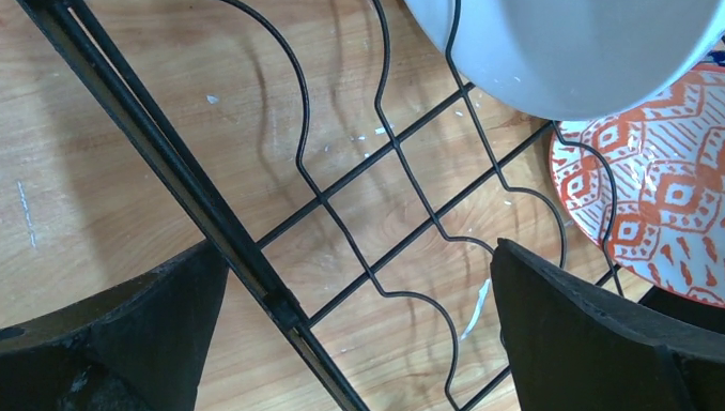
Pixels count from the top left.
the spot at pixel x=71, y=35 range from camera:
142 mm.
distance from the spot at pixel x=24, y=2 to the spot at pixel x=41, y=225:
70 mm.
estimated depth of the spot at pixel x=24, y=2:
138 mm.
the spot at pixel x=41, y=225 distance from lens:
152 mm.
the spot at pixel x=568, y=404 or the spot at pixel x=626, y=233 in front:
The spot at pixel x=568, y=404.
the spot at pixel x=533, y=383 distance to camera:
116 mm.
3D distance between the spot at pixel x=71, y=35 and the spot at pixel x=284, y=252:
104 mm.
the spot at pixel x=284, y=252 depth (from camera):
189 mm.
